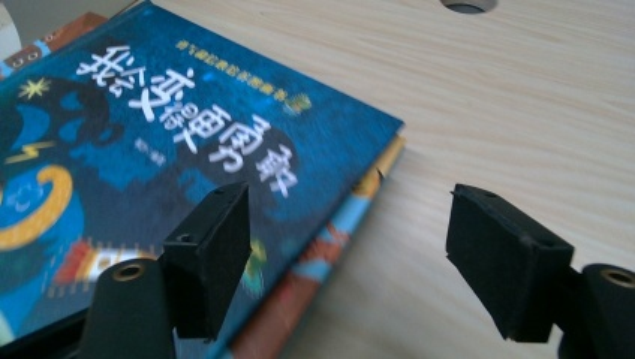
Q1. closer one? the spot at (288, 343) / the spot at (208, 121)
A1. The spot at (288, 343).

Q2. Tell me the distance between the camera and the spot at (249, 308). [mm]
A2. 126 millimeters.

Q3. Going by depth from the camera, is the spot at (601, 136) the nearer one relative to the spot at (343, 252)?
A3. Nope.

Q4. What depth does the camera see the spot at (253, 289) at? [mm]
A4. 130 millimeters.

